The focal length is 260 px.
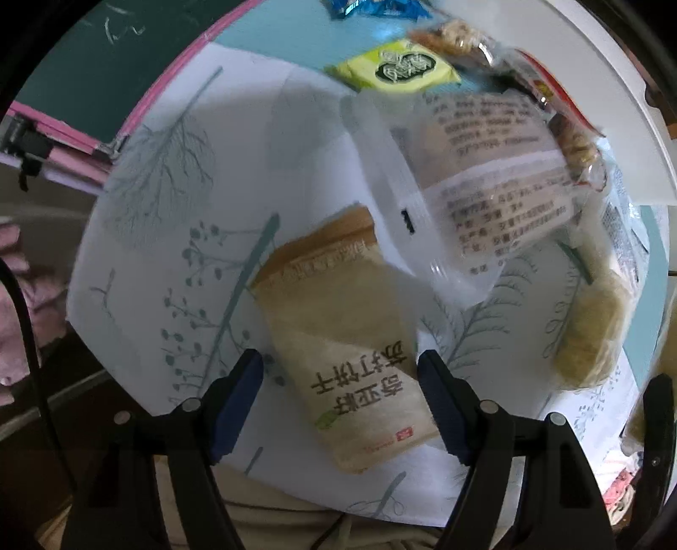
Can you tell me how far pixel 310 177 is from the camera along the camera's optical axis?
0.391ft

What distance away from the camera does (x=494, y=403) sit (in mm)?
71

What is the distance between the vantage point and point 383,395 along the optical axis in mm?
113

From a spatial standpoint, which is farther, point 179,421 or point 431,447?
point 431,447

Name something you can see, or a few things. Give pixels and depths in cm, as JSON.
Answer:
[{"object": "round table", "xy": [178, 237], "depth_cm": 11.8}, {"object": "small yellow-green sachet", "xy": [398, 70], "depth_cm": 9.9}]

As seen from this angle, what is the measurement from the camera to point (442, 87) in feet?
0.36

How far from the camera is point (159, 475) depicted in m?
0.12

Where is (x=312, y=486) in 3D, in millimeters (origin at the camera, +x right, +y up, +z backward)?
(-15, -126, -128)

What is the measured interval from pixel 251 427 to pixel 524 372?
0.565 ft

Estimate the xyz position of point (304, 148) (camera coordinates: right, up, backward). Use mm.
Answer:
(-16, 70, -118)

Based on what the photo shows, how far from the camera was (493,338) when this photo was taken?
128 millimetres

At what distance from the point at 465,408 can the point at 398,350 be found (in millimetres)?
45

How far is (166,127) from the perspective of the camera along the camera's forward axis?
112 millimetres

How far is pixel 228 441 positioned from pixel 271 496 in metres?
0.11

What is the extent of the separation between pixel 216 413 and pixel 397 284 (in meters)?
0.10

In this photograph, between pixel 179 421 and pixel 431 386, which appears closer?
pixel 179 421

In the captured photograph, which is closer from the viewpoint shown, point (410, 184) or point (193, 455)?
point (193, 455)

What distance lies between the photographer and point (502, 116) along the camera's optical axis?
76mm
